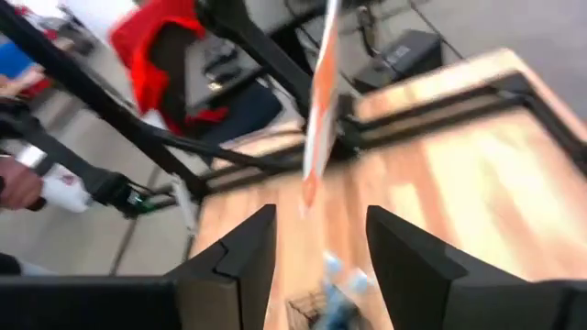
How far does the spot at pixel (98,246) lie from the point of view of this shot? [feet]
It's about 7.4 ft away.
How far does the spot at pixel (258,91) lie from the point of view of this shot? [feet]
It's about 5.2 ft away.
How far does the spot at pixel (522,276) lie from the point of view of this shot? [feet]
It's about 1.3 ft away.
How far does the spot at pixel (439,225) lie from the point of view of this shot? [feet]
It's about 1.6 ft away.
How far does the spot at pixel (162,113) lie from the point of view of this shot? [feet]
It's about 5.1 ft away.
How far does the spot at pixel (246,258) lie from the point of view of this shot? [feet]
It's about 0.2 ft away.
